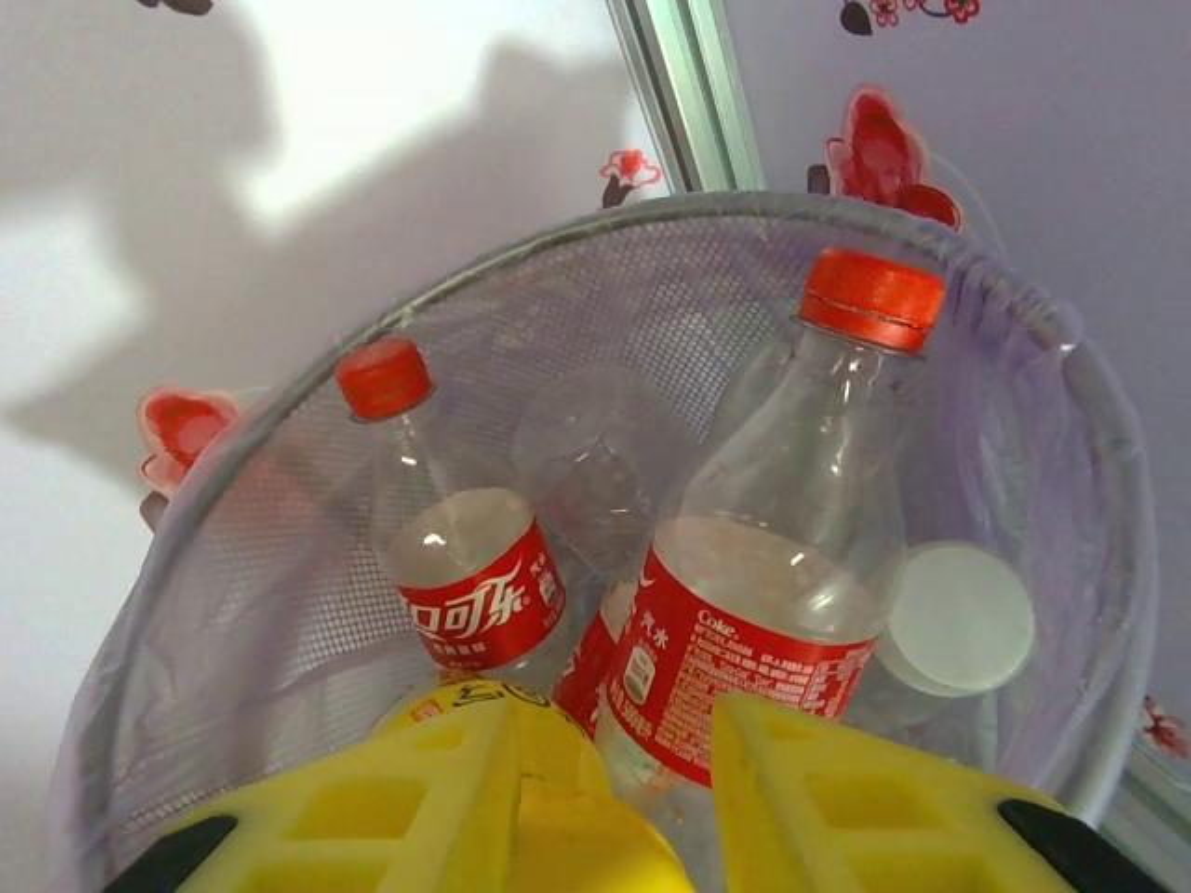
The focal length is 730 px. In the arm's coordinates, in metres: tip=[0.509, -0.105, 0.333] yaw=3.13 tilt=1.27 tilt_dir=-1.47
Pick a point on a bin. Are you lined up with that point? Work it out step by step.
Bin: at (244, 560)
Where the gripper would land if it went straight down: (721, 851)
Gap right in the picture ≈ -0.135 m
Gap up in the picture ≈ 0.096 m
Picture right, in the arm's axes = (cos(yaw), sin(yaw)) = (cos(3.13), sin(3.13)) = (-1.000, 0.012)
Picture up, in the arm's axes = (-sin(yaw), cos(yaw)) = (-0.012, -1.000)
Move = gap right * picture right + gap up * picture up = -0.135 * (-1.000, 0.012) + 0.096 * (-0.012, -1.000) = (0.134, -0.098) m
Target = tip + move = (0.509, -0.105) + (0.134, -0.098) = (0.643, -0.203) m
Length of the move = sqrt(0.134^2 + (-0.098)^2) = 0.166 m
Lined up (within 0.02 m)? 0.166 >= 0.02, so no
